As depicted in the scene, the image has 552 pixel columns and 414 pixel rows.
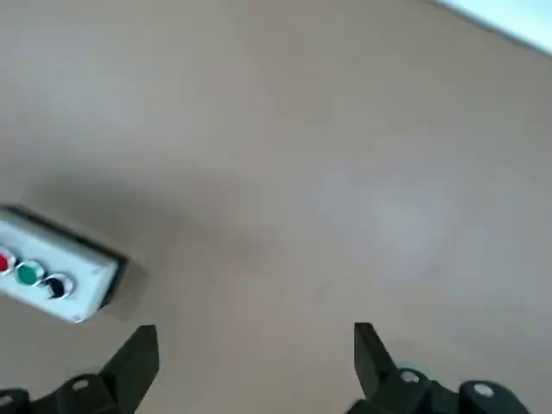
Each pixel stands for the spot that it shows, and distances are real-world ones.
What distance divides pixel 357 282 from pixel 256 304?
13.7cm

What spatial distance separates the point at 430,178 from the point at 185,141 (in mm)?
327

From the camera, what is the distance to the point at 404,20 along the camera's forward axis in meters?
0.433

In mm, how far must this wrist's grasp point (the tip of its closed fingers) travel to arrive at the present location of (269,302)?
296

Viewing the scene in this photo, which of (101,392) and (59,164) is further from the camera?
(59,164)

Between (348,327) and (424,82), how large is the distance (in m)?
0.340

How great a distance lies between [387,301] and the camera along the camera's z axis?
44.6 centimetres

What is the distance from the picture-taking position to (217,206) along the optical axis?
17.21 inches

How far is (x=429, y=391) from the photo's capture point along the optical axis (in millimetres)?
90

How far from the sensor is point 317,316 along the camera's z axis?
17.54 inches

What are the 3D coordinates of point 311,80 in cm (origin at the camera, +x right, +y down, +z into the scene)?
(4.5, -16.7, 43.4)

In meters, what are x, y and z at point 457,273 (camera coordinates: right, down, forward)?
(0.242, 0.088, 0.445)

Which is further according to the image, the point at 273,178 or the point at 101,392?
the point at 273,178

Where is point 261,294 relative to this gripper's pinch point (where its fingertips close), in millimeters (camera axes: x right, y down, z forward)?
(-12, 60, 287)

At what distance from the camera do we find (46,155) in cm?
43.1

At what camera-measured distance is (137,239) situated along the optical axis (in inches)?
17.20

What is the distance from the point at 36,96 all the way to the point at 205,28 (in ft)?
0.773

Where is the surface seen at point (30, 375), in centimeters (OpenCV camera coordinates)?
(-32.8, 22.2, 44.2)

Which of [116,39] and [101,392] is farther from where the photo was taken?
[116,39]

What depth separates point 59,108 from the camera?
429mm

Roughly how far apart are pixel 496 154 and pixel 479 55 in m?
0.132

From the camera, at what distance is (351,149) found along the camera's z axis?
1.436 ft

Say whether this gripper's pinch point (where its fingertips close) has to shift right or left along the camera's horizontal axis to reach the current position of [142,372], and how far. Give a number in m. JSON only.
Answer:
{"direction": "left", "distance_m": 0.041}

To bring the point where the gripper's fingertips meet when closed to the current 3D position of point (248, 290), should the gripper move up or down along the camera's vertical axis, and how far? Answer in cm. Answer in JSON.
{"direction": "down", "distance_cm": 5.4}

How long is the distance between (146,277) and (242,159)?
0.201 meters
